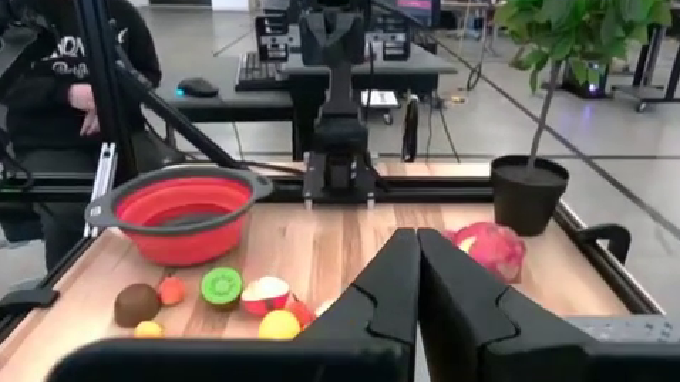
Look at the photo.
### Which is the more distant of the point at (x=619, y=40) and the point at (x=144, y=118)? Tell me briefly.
I think the point at (x=144, y=118).

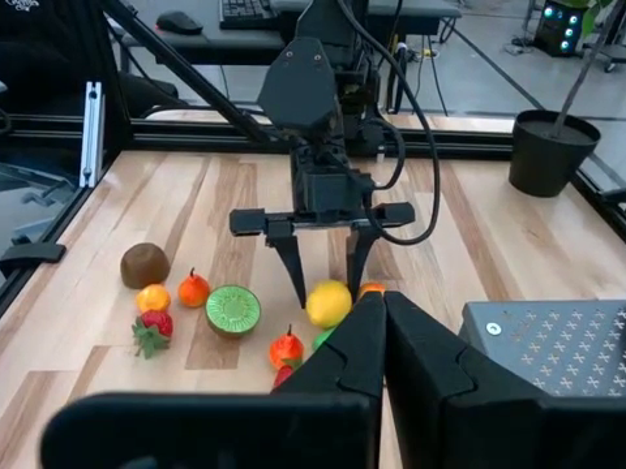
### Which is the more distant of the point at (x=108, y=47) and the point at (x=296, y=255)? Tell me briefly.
I think the point at (x=108, y=47).

